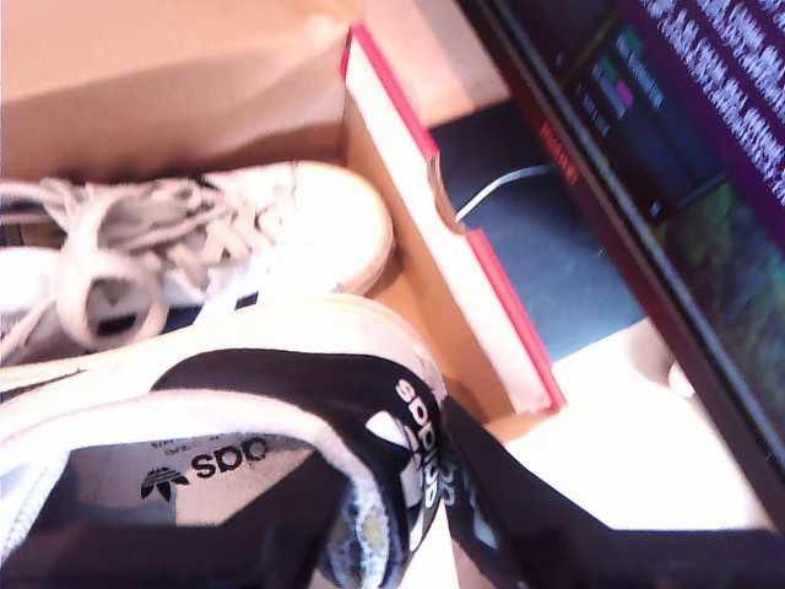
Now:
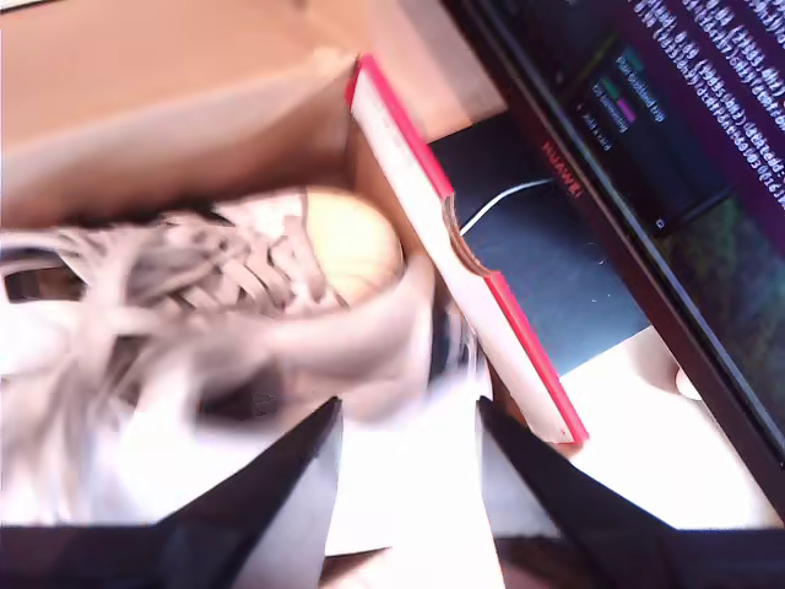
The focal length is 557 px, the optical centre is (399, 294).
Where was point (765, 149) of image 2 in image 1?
[767, 136]
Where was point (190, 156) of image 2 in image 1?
[183, 119]
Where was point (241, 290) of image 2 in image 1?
[224, 250]
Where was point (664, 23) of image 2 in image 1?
[664, 4]
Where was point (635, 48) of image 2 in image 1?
[635, 29]
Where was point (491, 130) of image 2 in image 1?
[493, 118]
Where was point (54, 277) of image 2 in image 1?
[42, 231]
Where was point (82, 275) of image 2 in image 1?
[63, 225]
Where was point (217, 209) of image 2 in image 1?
[209, 177]
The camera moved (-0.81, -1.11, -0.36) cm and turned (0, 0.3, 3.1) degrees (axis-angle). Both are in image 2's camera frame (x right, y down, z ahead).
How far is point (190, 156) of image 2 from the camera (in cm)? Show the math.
Match in image 1: (183, 119)
Lens distortion: small
With the camera's turn undone = (183, 119) rotated by (0, -0.3, -3.1) degrees = (170, 131)
Shift in y = 131 - 156 = -25 px
Pixels from centre = 131 - 294 = -163 px
Depth = (focal length × move down - pixels from centre × move ahead) / shift = (557 × (-1.11) - (-163) × (-0.36)) / (-25) = (-618.27 - 58.68) / (-25) = -676.95 / (-25) = 27.1 cm
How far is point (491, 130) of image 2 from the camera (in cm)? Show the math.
Match in image 1: (493, 118)
Lens distortion: small
With the camera's turn undone = (493, 118) rotated by (0, -0.3, -3.1) degrees = (480, 113)
Shift in y = 113 - 130 = -17 px
Pixels from centre = 113 - 294 = -181 px
Depth = (focal length × move down - pixels from centre × move ahead) / shift = (557 × (-1.11) - (-181) × (-0.36)) / (-17) = (-618.27 - 65.16) / (-17) = -683.43 / (-17) = 40.2 cm
